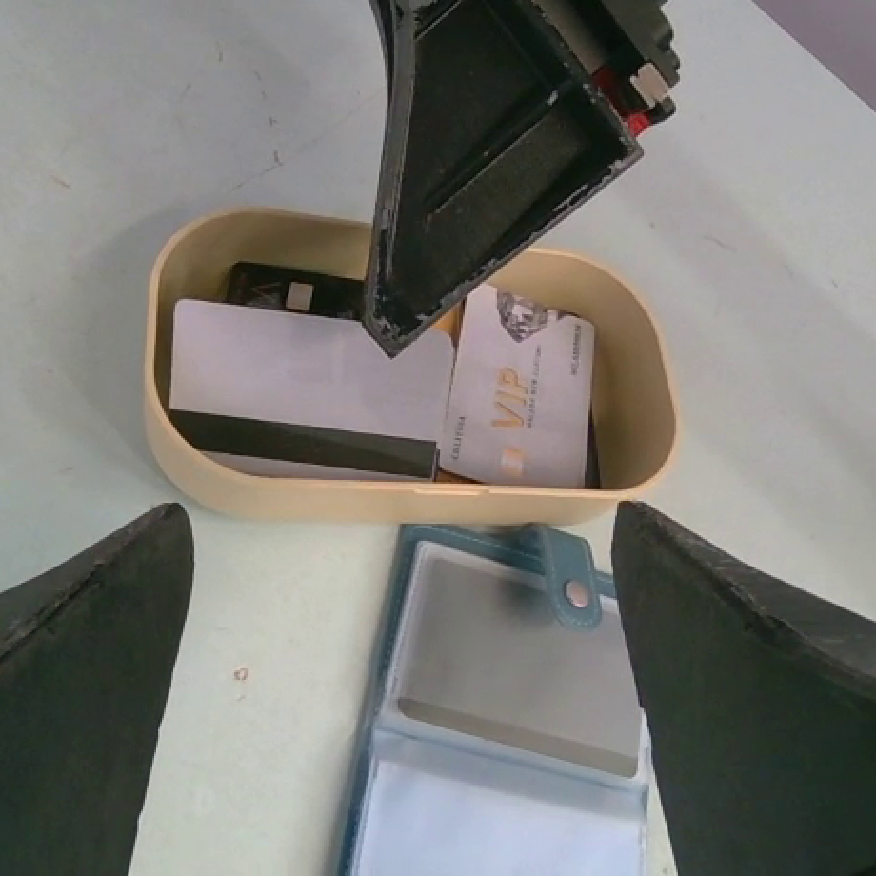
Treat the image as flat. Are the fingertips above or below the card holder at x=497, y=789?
above

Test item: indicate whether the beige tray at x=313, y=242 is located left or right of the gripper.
left

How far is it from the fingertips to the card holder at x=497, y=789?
15.3 cm

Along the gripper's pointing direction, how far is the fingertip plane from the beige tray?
15.6 cm

